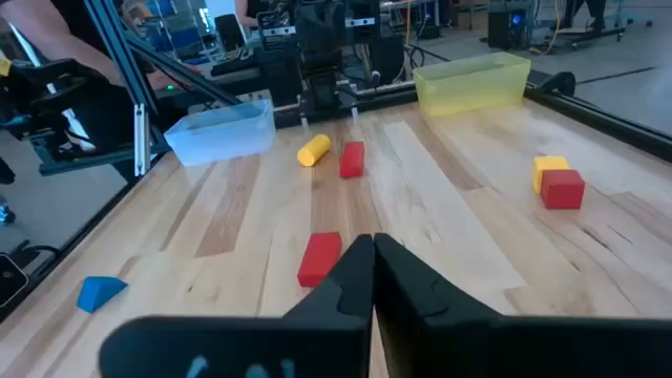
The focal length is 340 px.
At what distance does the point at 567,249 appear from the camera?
0.292 metres

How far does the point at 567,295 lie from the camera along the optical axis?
253mm

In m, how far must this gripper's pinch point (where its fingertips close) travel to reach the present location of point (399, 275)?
0.035

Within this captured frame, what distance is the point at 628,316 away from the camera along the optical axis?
0.230 meters

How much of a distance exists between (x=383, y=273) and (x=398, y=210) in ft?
1.011

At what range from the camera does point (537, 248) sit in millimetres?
299

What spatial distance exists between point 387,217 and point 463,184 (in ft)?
0.353

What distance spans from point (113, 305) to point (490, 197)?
410 mm

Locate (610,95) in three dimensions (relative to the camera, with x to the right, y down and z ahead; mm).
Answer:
(1988, -700, 2446)

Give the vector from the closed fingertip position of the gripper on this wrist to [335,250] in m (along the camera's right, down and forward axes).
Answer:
(-0.013, 0.038, 0.216)

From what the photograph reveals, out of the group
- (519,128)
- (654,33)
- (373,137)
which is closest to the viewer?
(519,128)

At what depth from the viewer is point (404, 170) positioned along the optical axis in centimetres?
46.2

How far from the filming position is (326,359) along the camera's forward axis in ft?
0.115

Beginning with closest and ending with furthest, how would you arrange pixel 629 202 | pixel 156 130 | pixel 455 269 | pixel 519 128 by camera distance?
pixel 455 269 → pixel 629 202 → pixel 519 128 → pixel 156 130

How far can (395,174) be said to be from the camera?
458 mm

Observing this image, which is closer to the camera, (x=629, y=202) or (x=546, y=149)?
(x=629, y=202)

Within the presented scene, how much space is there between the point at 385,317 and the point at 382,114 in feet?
2.034

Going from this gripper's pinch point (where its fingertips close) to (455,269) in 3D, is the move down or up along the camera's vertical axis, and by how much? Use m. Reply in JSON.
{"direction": "down", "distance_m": 0.050}

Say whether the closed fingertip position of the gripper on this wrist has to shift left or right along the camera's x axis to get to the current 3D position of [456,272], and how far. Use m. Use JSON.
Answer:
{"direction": "right", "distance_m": 0.092}

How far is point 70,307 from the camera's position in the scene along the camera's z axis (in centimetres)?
34.4

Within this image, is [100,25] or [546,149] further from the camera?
[100,25]

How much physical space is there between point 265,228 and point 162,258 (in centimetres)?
12.2

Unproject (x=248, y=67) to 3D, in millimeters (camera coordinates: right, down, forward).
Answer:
(-328, -451, 1236)

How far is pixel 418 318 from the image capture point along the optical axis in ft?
0.199

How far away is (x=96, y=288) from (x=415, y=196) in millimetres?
353

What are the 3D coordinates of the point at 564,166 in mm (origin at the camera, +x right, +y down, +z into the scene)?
(236, -26, 350)

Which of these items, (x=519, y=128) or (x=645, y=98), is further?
(x=645, y=98)
